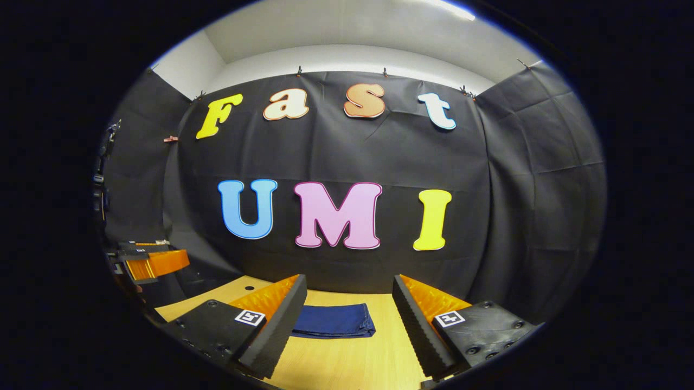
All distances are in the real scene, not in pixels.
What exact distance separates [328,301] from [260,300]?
766mm

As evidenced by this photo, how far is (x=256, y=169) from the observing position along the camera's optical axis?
71.3 cm

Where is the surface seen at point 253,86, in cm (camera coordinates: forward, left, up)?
(72.4, 57.9, 78.6)

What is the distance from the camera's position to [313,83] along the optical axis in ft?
2.438

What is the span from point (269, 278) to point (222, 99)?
1.275 meters

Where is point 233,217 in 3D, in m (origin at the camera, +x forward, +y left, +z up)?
(0.703, 0.554, -0.100)

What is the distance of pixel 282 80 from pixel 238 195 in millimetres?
786

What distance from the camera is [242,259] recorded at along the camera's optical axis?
746mm

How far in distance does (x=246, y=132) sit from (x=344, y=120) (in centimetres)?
49.5

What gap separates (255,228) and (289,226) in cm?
17.5

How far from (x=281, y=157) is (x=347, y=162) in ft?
0.976

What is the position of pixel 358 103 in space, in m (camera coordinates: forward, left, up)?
(0.737, -0.050, 0.536)

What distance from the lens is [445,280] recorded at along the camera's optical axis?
677mm

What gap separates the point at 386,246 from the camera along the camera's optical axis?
0.697 metres

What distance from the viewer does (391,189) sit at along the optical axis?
2.285 feet

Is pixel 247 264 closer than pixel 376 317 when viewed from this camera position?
No

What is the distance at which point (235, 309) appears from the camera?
0.060 metres

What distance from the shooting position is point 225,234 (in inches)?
28.60

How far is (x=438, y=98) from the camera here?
27.84 inches
